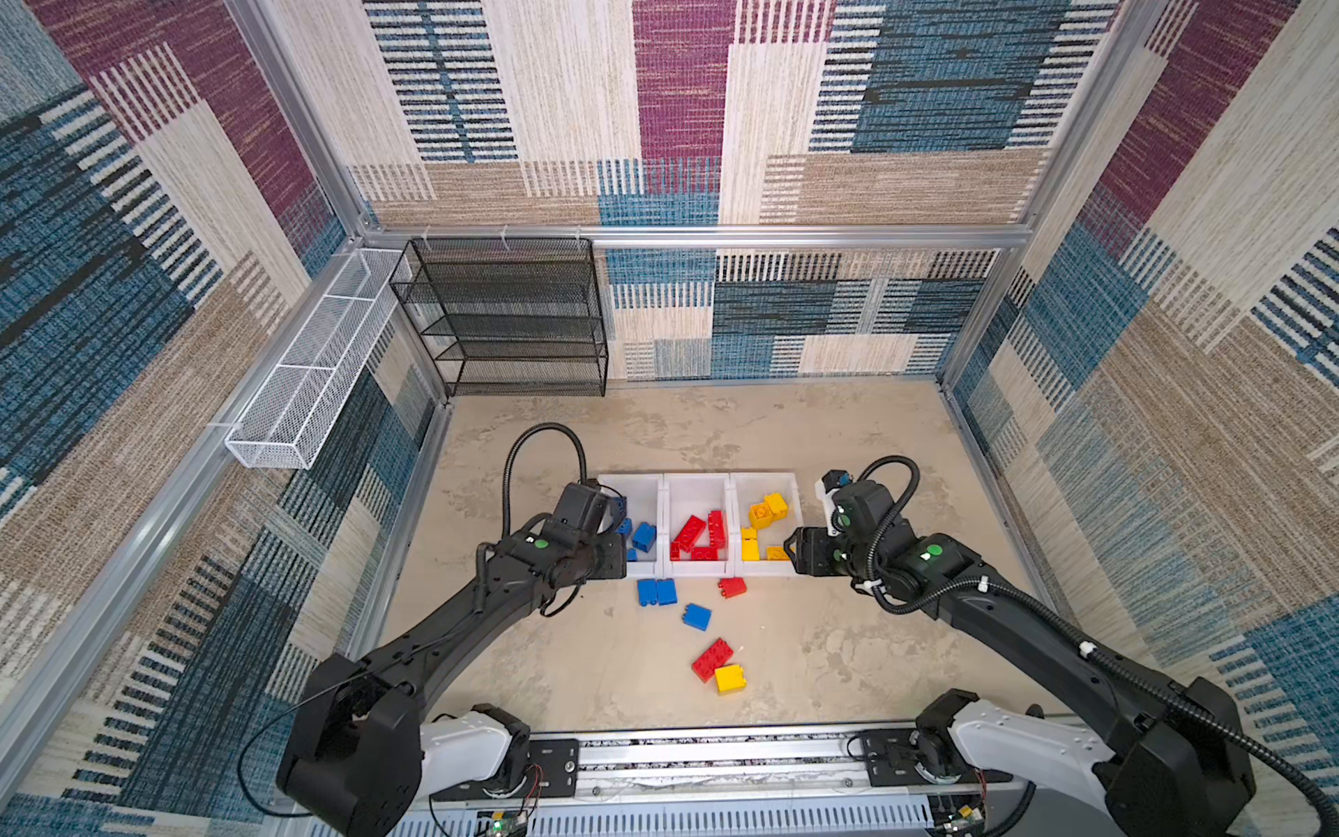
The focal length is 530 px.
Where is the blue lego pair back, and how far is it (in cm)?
(660, 592), 89.9 cm
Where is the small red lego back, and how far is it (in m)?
(730, 588), 0.907 m
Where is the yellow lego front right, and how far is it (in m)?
(731, 677), 0.806 m
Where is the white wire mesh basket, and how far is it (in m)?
(288, 422), 0.713 m
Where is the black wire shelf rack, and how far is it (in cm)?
(498, 316), 111.5 cm
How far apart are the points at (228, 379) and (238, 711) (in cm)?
43.0
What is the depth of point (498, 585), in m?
0.543
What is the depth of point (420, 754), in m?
0.439
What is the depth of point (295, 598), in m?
0.791
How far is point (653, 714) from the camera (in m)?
0.795
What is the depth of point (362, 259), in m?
0.919
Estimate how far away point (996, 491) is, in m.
1.092
